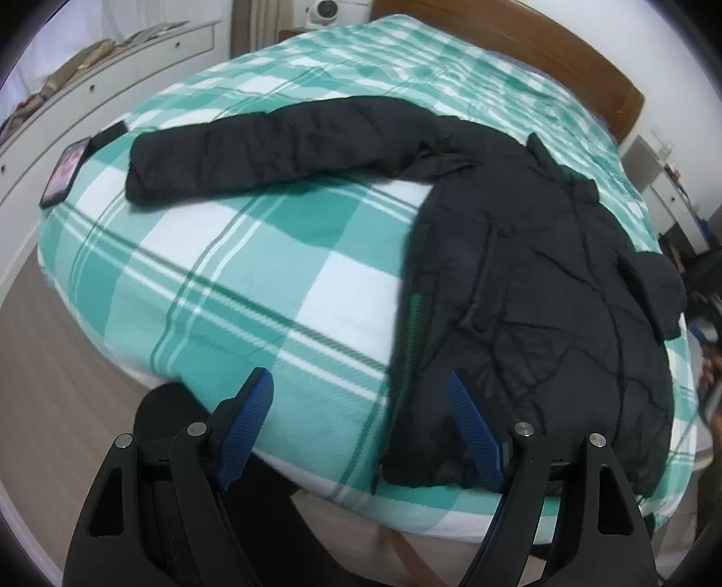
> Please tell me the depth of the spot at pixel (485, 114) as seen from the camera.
53.2 cm
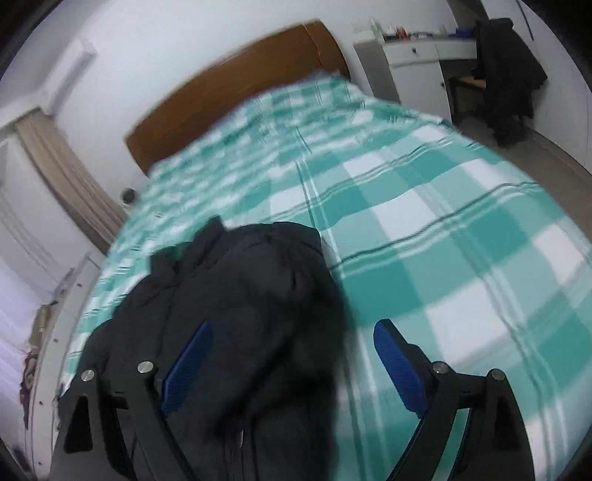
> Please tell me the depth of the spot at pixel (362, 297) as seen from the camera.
25.9 cm
